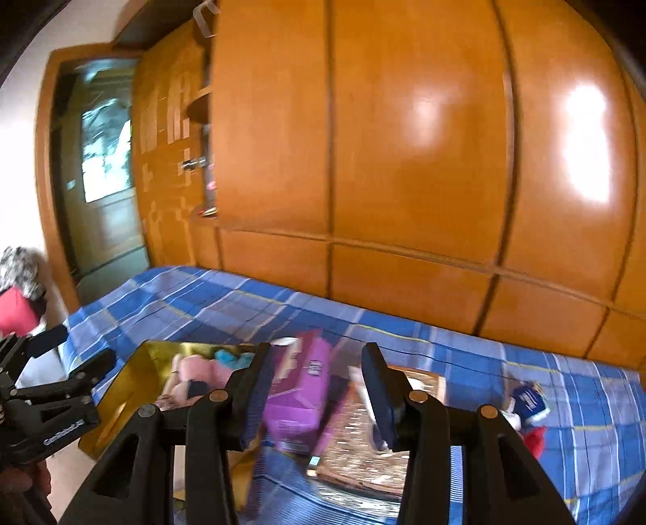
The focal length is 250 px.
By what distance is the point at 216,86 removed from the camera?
51.4 cm

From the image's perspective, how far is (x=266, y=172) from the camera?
0.57 meters

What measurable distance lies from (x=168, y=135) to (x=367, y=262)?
146.9cm

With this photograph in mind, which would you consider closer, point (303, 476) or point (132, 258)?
point (303, 476)

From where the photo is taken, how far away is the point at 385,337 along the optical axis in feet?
1.58

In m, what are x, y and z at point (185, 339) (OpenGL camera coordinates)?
(-0.291, -0.126, -0.477)

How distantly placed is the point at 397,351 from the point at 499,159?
1.397 feet

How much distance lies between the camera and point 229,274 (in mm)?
752

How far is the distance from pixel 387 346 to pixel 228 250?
21.70 inches

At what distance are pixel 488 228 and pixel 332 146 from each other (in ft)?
1.19

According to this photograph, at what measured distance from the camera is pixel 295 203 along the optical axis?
1.872 ft

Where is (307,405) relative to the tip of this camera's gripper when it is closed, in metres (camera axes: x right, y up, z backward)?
(-0.012, -0.082, -0.089)

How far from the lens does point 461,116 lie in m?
0.33

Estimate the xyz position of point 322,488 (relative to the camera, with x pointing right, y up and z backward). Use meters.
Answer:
(0.004, -0.196, -0.176)

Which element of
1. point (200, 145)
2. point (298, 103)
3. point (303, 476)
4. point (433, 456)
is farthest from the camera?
point (200, 145)

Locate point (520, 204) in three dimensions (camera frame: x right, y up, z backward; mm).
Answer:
(392, 149, -345)

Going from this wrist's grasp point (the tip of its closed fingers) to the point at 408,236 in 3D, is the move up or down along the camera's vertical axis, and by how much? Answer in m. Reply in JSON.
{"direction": "up", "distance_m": 0.132}

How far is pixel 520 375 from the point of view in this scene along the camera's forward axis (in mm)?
352

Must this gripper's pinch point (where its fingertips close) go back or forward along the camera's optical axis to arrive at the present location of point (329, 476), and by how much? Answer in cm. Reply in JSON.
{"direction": "forward", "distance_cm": 4.2}

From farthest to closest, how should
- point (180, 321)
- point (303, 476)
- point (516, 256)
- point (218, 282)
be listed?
1. point (218, 282)
2. point (180, 321)
3. point (516, 256)
4. point (303, 476)

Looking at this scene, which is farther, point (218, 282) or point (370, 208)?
point (218, 282)

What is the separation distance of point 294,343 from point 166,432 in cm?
22.2

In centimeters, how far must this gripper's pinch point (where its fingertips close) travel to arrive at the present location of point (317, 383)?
13.0

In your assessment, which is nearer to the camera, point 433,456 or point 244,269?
point 433,456

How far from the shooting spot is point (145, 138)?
121.4 centimetres

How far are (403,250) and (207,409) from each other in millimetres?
500

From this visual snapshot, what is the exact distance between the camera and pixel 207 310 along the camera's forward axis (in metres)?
0.58
